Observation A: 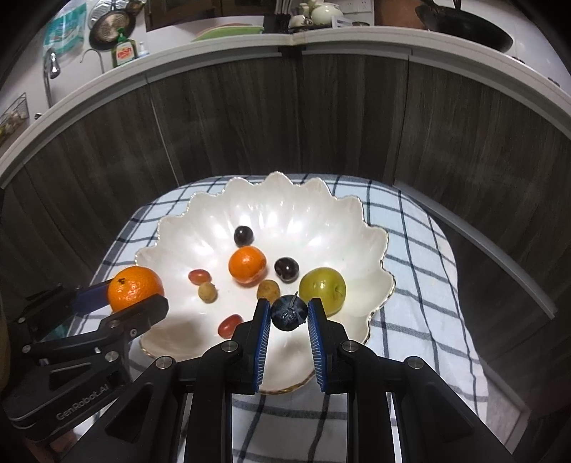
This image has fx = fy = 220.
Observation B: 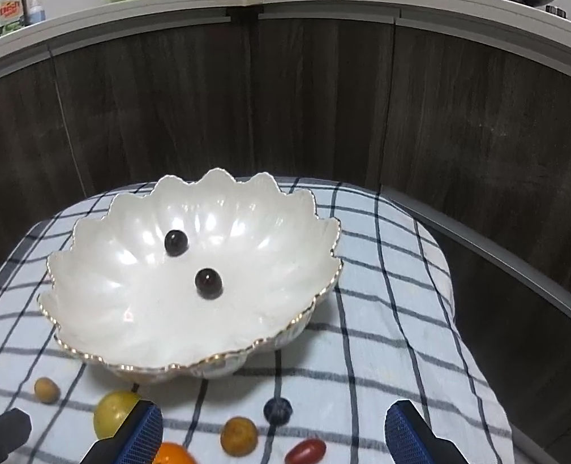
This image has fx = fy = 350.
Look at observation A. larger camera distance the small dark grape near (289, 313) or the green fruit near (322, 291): The green fruit.
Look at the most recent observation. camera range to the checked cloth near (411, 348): 27.3 cm.
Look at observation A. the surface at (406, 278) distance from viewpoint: 25.0 cm.
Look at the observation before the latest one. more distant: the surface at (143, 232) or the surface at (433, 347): The surface at (143, 232).
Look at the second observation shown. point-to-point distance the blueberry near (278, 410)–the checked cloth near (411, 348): 12.7 cm.
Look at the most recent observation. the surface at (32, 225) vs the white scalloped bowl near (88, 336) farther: The surface at (32, 225).
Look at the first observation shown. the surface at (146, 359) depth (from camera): 19.4 cm.
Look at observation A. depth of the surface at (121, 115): 33.9 cm.
